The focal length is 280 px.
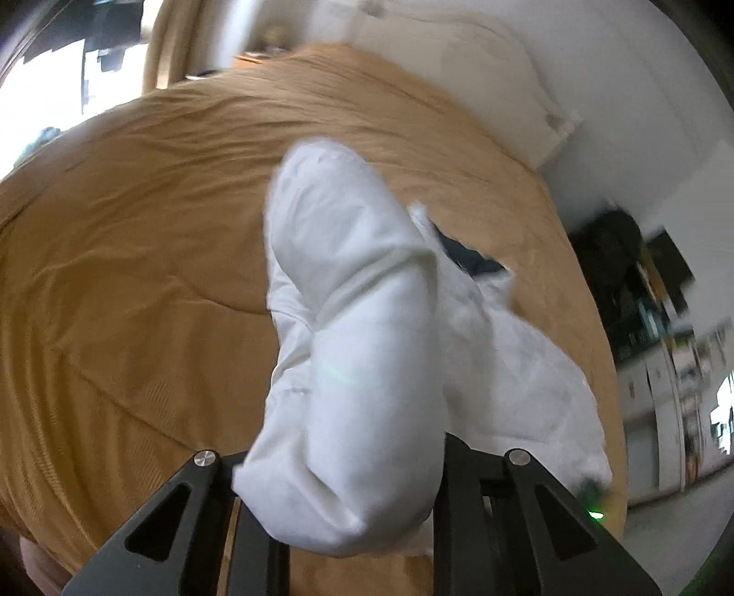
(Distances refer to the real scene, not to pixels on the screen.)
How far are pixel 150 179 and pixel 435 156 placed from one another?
2.514ft

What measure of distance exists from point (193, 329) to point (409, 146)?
2.410 ft

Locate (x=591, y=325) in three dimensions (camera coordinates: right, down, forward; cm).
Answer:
(73.6, 7.6, 67.1)

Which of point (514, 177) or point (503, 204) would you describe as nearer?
point (503, 204)

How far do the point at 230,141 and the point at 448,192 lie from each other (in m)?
0.51

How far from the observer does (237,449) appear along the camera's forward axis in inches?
7.85

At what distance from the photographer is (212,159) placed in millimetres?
366

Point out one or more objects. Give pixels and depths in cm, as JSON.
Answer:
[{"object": "tan bed", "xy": [137, 274], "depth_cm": 22.9}]

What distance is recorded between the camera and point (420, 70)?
1.15 m

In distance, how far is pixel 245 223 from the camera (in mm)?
332

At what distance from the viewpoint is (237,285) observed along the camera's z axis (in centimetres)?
28.3

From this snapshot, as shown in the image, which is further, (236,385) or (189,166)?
(189,166)

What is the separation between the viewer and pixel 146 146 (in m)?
0.31

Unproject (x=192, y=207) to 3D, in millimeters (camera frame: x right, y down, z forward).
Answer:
(-221, -123, 306)

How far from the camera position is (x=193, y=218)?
0.30 m

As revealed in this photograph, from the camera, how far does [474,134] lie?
1.24 meters

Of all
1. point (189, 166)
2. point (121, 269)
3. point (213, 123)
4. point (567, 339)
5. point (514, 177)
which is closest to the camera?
point (121, 269)

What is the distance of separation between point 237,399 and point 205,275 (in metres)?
0.14
